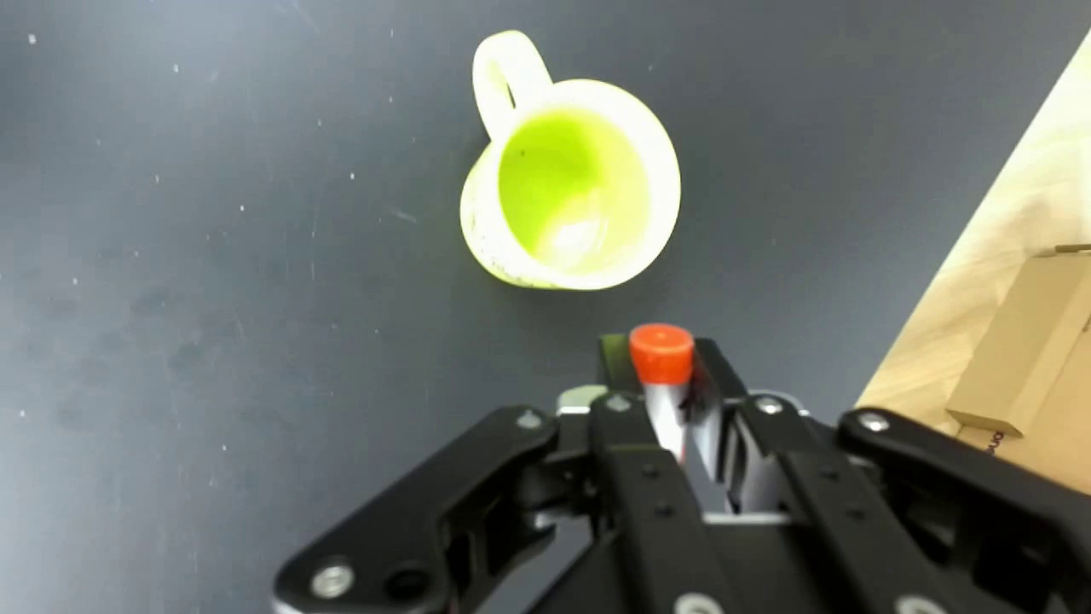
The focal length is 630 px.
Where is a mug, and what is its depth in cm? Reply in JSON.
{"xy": [574, 184], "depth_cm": 34.0}
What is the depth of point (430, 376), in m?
0.343
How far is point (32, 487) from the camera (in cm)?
29.4
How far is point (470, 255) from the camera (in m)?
0.347
